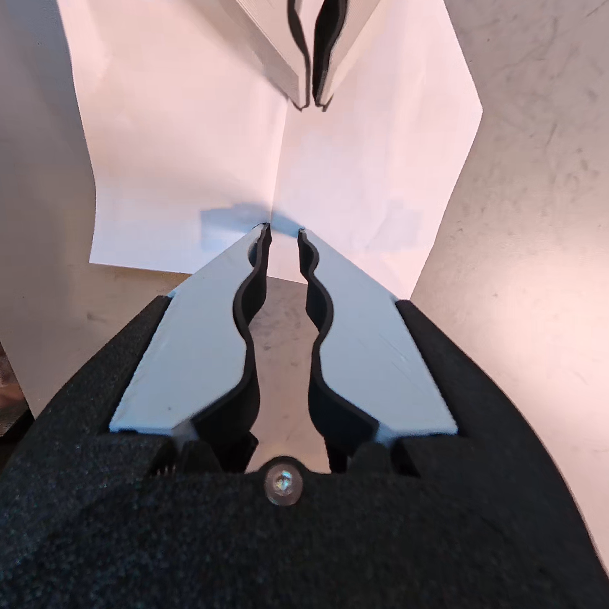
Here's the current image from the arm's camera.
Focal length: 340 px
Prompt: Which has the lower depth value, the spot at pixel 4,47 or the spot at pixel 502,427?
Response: the spot at pixel 502,427

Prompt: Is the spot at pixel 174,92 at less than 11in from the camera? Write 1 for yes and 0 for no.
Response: 1

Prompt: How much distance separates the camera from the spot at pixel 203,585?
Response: approximately 1.8in

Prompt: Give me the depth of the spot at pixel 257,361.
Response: approximately 7.0in

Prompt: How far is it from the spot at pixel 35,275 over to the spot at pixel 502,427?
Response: approximately 7.3in

